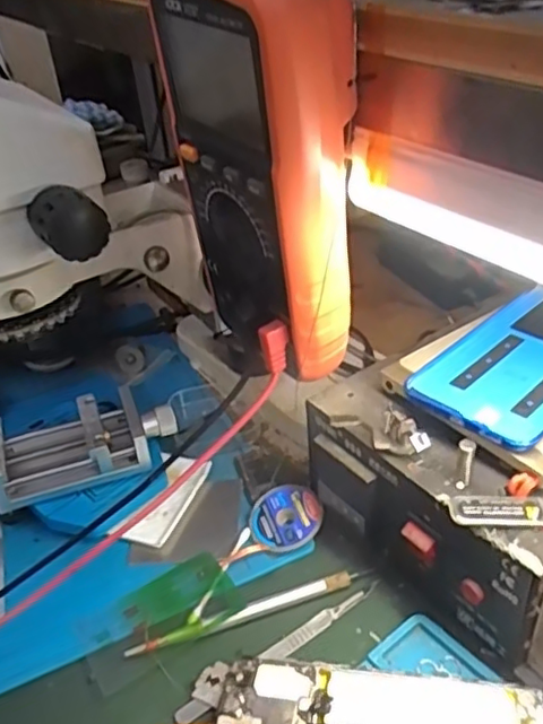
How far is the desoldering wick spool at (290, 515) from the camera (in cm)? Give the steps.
Edge pixels: (248, 520), (322, 520)
True span ≈ 4.7 cm
Span in the image = 322 - 248 = 74 px
Focal length ≈ 700 px
Depth = focal length * true span / span in the image = 700 * 4.7 / 74 = 44.5 cm
